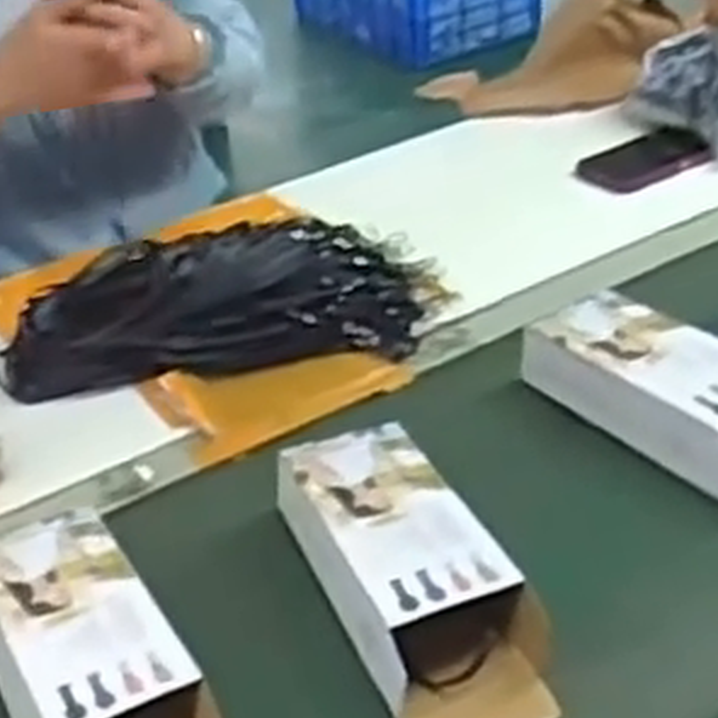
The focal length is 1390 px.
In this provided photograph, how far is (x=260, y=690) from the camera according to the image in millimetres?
923

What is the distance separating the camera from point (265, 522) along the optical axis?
1063mm

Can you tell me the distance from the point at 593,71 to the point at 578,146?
11.37 inches

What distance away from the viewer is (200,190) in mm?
1631

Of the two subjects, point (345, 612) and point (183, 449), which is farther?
point (183, 449)

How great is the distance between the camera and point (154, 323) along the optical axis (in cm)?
121.2

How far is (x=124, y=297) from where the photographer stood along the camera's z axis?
4.045 ft

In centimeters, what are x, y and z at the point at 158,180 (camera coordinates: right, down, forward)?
(-22.7, -20.2, 155.8)

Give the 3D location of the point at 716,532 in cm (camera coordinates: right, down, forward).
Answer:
(25.6, 12.3, 105.5)

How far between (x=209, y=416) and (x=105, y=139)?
445 millimetres

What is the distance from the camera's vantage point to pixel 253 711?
90.8 cm

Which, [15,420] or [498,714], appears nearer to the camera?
[498,714]

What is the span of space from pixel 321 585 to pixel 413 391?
0.809 ft

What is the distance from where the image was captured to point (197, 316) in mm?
1225

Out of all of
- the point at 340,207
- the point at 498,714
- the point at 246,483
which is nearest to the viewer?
the point at 498,714

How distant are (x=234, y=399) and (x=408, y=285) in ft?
0.71

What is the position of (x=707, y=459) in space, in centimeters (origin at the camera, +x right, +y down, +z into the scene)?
(25.4, 7.2, 107.1)

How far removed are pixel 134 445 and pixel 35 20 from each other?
0.42 metres

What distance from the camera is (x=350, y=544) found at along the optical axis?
0.95 m

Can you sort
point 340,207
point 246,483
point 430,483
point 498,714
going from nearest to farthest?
point 498,714 → point 430,483 → point 246,483 → point 340,207

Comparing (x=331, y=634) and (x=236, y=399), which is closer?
(x=331, y=634)

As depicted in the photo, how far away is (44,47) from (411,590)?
0.58 m

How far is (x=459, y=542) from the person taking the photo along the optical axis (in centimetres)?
95.2
